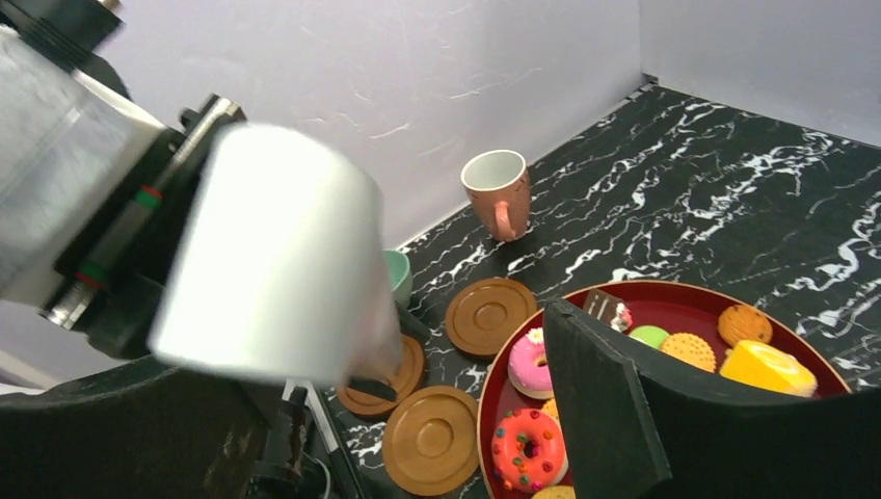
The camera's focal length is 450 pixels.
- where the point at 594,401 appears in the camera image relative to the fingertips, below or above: Below.
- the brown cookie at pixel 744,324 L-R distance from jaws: Right 289 mm.
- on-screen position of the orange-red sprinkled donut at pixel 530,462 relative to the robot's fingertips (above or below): Below.
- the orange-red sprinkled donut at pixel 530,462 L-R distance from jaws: Right 83 mm.
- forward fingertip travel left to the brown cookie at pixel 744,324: 128 mm.
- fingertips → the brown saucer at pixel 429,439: 342 mm.
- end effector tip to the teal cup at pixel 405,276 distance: 392 mm.
